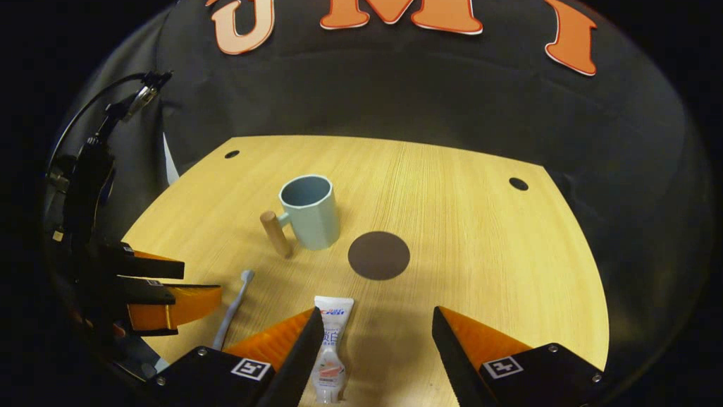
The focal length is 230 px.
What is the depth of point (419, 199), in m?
0.395
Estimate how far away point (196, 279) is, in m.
0.281
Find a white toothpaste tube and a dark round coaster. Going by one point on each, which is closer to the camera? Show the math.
White toothpaste tube: at (331, 346), depth ≈ 21.1 cm
Dark round coaster: at (378, 255), depth ≈ 31.3 cm
Depths: 21.1 < 31.3
Closer: white toothpaste tube
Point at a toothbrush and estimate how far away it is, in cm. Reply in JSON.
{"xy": [232, 308], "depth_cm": 25.1}
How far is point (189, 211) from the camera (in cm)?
39.5
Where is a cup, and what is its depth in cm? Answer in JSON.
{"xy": [309, 211], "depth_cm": 26.0}
